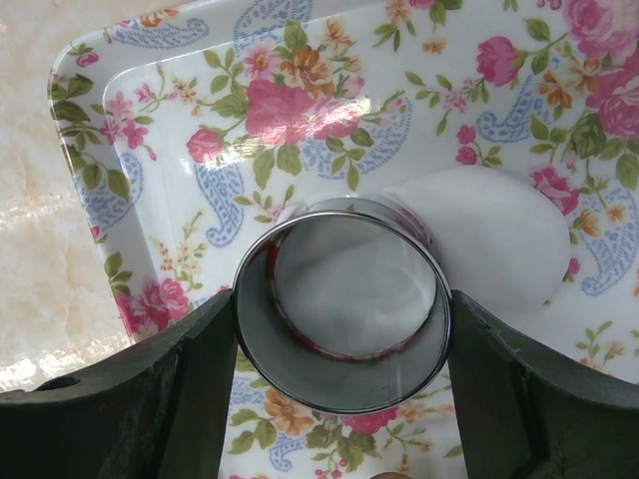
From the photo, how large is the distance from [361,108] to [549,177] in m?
0.072

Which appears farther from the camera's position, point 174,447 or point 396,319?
point 396,319

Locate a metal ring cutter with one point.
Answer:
(344, 379)

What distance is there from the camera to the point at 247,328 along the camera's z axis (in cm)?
15.3

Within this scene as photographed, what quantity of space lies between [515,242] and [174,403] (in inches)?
4.71

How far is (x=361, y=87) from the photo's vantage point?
0.499 ft

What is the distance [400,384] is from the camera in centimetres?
15.1

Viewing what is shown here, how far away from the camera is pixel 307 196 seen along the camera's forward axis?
0.539 feet

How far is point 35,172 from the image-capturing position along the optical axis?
0.186 metres

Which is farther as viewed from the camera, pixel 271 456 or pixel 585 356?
pixel 271 456

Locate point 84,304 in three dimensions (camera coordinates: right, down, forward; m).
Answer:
(-0.103, 0.029, 0.197)

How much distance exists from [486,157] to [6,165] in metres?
0.192

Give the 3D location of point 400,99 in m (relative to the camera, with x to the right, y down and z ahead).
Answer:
(0.029, -0.049, 0.151)

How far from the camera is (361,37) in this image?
14.8 cm

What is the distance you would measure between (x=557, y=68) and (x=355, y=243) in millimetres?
92

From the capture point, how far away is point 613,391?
0.214ft

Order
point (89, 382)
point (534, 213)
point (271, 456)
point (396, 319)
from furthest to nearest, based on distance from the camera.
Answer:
point (271, 456) → point (396, 319) → point (534, 213) → point (89, 382)

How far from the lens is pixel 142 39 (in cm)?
15.2

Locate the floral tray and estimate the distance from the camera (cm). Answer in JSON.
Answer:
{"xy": [183, 120], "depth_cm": 16.7}
